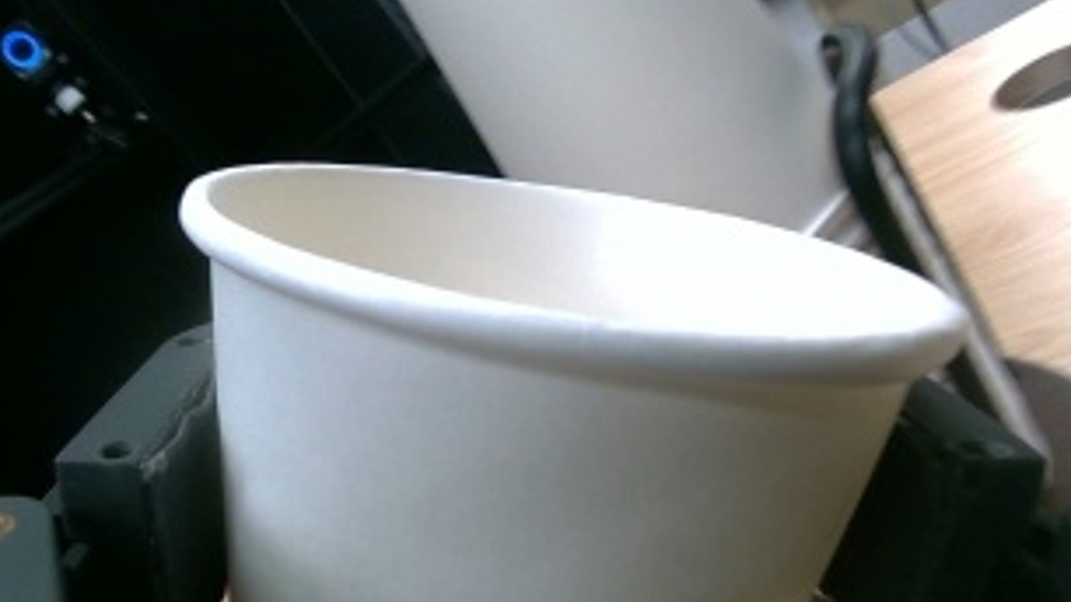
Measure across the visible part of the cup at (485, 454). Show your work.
True size ≈ 5.6 cm
Endpoints: (225, 454), (876, 454)
Size in pixels = 876 - 225 = 651 px
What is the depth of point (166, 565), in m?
0.069
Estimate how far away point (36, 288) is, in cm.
131.5
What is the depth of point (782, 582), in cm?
6.4
